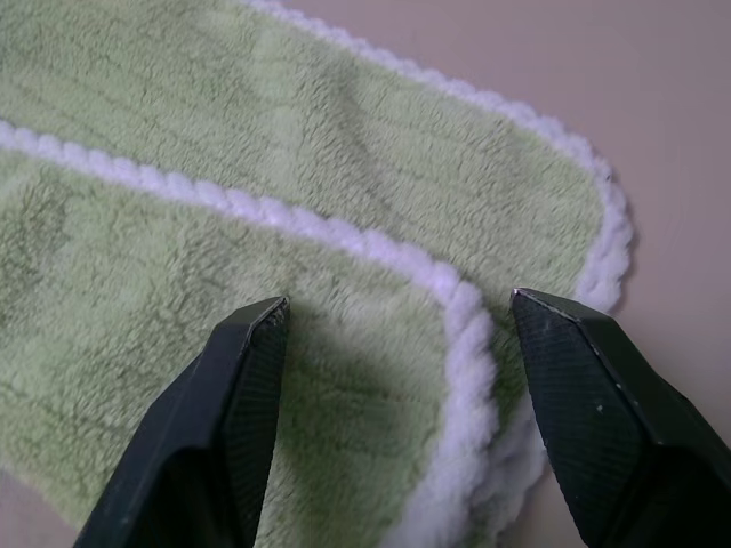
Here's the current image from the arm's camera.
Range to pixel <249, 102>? 129 millimeters.
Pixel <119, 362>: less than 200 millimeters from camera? Yes.
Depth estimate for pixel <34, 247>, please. 106 millimeters.
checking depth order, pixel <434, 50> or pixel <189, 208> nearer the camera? Pixel <189, 208>.
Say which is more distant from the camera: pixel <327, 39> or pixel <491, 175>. Pixel <327, 39>.
